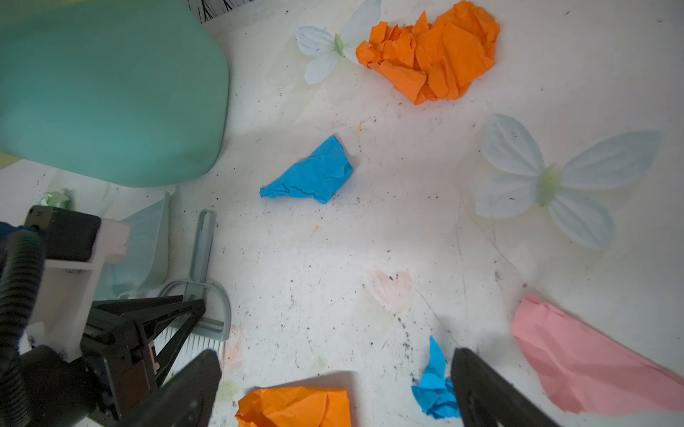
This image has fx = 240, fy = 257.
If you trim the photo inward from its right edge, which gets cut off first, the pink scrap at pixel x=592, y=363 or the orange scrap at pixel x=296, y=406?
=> the pink scrap
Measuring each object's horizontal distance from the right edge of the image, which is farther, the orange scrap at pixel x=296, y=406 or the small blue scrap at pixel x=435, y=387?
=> the orange scrap
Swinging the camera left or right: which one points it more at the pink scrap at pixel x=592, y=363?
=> right
